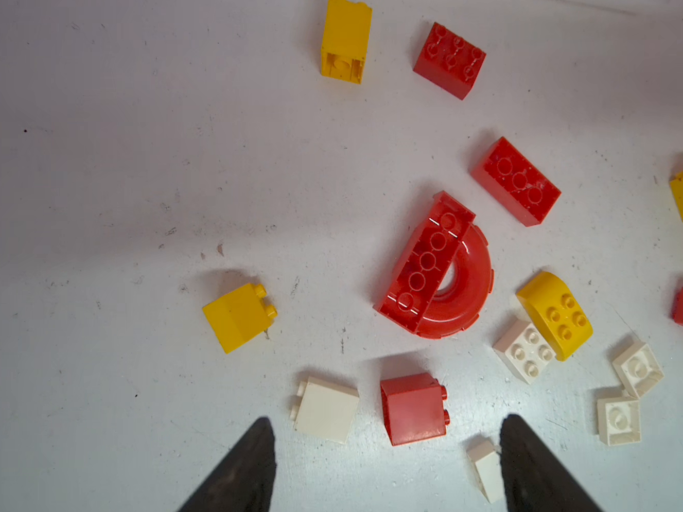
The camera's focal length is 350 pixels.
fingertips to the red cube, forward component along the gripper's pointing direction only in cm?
9.9 cm

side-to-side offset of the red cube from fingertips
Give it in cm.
2.1 cm right

